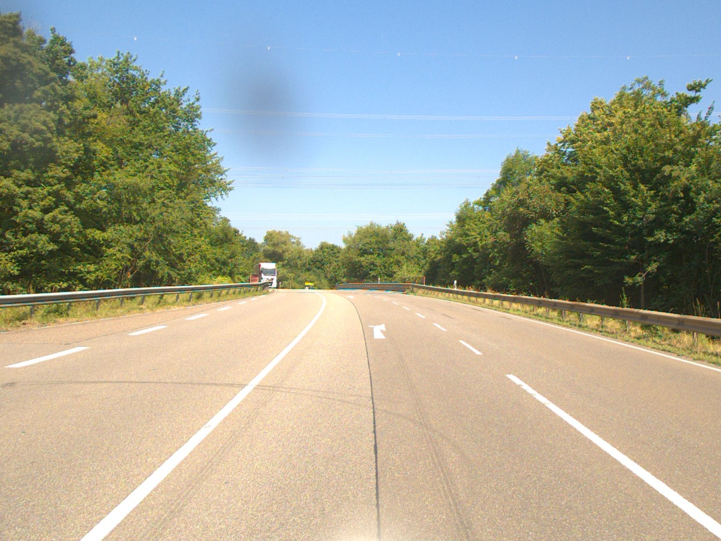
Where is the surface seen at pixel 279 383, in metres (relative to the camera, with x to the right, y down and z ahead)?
(-1.09, 1.45, 10.23)

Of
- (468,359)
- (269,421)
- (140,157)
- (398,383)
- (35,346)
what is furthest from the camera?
(140,157)

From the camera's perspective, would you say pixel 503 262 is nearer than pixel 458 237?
Yes

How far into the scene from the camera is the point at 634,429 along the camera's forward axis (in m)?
7.21

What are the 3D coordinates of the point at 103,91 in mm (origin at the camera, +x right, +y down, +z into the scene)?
(-16935, -11276, 50392)

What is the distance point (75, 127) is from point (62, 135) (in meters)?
2.37

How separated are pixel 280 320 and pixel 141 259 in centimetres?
2554

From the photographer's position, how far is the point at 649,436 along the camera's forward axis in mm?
6926

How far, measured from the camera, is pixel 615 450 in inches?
255

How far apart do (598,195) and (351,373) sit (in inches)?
935

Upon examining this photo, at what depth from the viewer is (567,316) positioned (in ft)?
84.4

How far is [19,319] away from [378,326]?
9611 millimetres

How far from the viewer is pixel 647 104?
3861 centimetres

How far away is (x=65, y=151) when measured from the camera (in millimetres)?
36906

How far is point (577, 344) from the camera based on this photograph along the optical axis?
53.2ft

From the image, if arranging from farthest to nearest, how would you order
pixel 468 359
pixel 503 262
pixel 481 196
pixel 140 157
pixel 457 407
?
pixel 481 196 > pixel 503 262 > pixel 140 157 > pixel 468 359 > pixel 457 407

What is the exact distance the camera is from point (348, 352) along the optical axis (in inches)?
555

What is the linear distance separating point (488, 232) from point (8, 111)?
32.9m

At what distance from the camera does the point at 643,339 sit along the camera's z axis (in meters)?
16.7

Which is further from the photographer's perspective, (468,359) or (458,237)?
(458,237)

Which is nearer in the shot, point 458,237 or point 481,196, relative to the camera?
point 458,237

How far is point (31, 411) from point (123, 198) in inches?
1458

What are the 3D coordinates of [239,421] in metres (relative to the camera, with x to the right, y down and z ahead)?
(-1.21, 1.44, 7.56)
